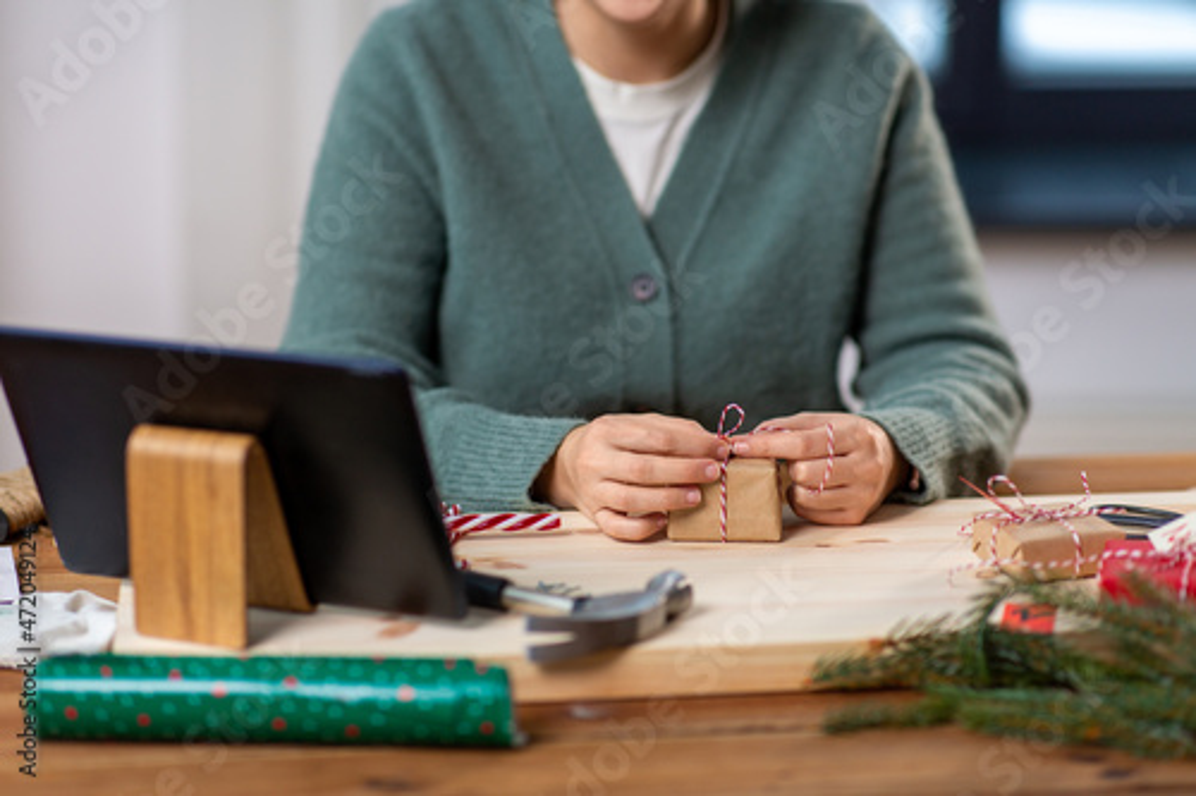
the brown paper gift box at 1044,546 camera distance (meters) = 1.695
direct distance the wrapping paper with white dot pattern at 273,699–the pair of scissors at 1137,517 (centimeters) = 75.6
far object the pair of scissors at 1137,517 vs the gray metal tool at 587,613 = pair of scissors
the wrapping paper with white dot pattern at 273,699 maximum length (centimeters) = 32.0
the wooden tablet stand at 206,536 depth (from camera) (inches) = 61.1
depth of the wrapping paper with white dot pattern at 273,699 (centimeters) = 146.4
